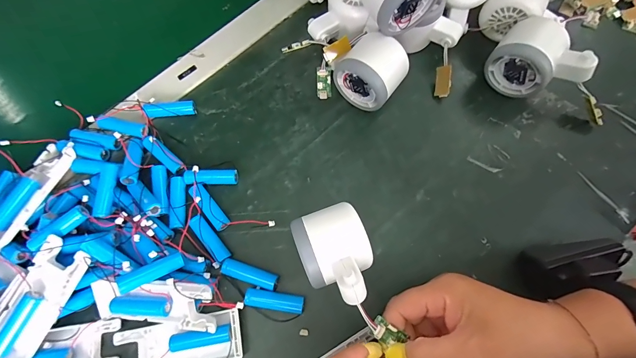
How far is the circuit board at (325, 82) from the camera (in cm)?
34.5
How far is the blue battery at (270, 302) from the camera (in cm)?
28.0
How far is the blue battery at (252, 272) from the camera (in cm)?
28.9
